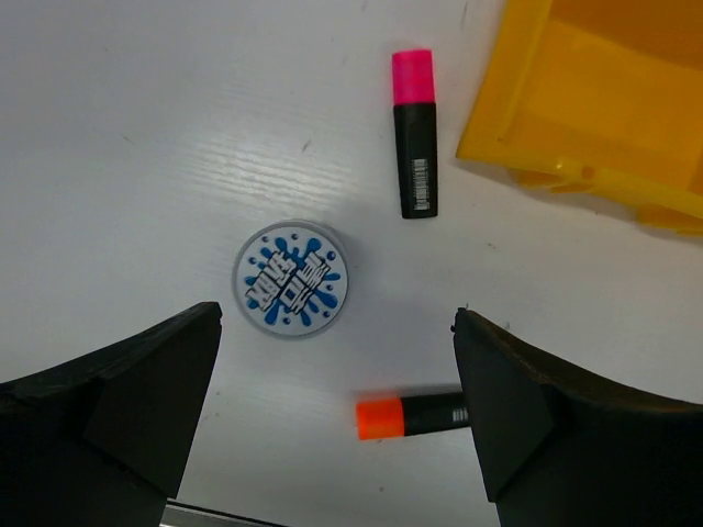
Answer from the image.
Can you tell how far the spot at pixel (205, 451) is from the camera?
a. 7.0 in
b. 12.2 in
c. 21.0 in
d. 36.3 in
b
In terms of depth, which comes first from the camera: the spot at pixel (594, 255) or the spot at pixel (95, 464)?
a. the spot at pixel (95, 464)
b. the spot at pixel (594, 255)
a
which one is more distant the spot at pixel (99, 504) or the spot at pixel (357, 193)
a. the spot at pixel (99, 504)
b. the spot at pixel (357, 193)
b
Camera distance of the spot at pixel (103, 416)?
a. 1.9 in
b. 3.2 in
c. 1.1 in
b
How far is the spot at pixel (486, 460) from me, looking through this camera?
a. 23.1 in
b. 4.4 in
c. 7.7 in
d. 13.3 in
b
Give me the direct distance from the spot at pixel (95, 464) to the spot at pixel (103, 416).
0.3 in
